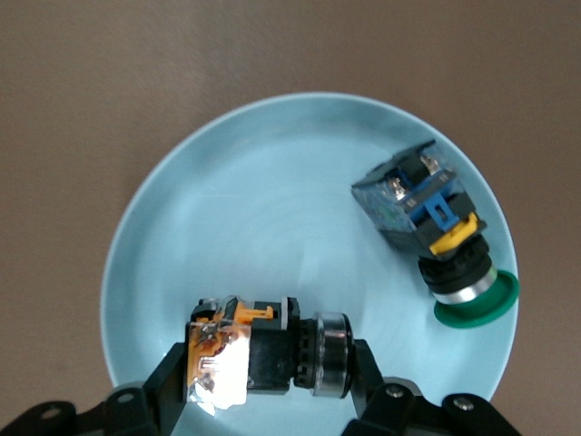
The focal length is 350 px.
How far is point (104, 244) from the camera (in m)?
0.159
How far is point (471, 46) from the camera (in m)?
0.176
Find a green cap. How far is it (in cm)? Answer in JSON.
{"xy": [487, 308], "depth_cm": 15.0}
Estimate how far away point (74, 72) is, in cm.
15.3
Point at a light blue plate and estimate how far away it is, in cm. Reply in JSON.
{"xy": [247, 213], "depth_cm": 16.4}
